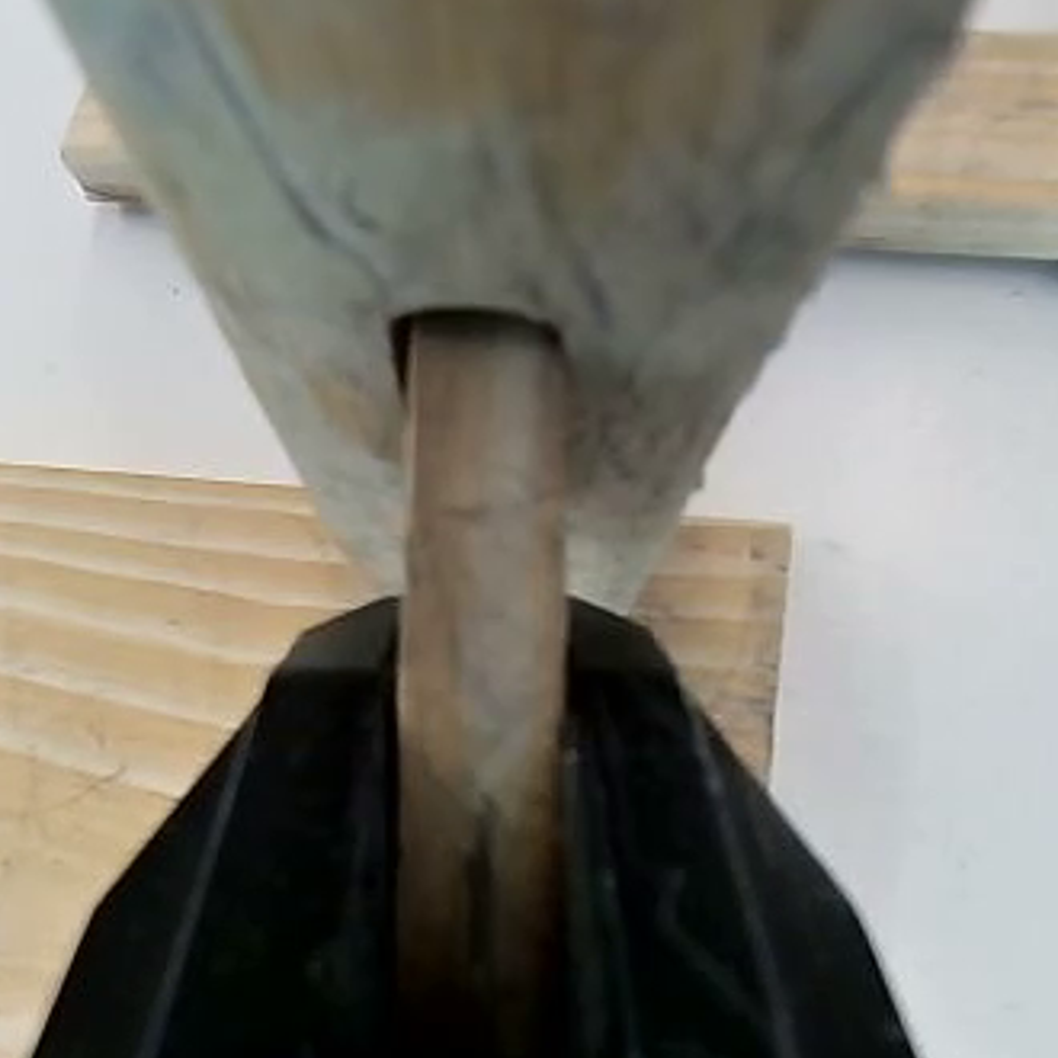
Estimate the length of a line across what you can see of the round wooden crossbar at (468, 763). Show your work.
Physical size ≈ 1.1 cm
Edges: (403, 762), (557, 765)
Apparent size = sqrt((557 - 403)^2 + (765 - 762)^2) = 154 px
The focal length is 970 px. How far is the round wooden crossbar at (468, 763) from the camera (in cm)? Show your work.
Distance = focal length * physical size / apparent size = 970 * 1.1 / 154 = 6.9 cm
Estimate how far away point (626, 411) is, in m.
0.08
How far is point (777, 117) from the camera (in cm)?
5.5
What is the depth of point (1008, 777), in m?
0.16
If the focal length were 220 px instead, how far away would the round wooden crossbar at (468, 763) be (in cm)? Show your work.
Distance = focal length * physical size / apparent size = 220 * 1.1 / 154 = 1.6 cm
